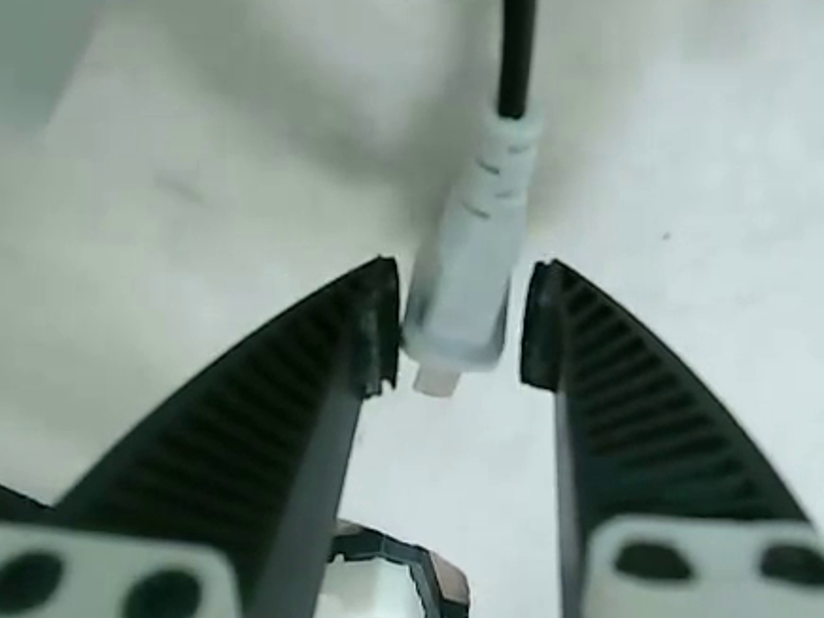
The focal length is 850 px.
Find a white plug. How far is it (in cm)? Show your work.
Position in the image: (465, 265)
Opposite edges: (426, 244), (517, 261)
Size in pixels = √((517 − 426)² + (261 − 244)²) = 93 px
True size ≈ 1.4 cm
Distance = focal length × true size ÷ size in pixels = 850 × 1.4 ÷ 93 = 12.8 cm
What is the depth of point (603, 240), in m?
0.13
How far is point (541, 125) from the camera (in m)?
0.11
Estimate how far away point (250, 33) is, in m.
0.11
